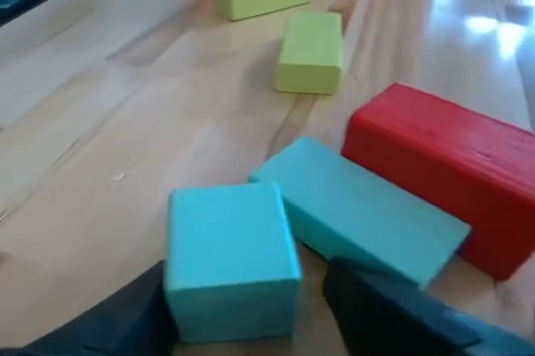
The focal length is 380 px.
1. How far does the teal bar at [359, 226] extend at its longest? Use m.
Around 0.052 meters, longest side.
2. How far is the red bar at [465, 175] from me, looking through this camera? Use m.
0.091 meters.
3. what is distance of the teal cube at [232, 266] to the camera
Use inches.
Roughly 3.1 inches.
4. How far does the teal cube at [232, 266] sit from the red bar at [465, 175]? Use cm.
Somewhere around 6.2 centimeters.
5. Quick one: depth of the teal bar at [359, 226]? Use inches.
Depth: 3.8 inches.
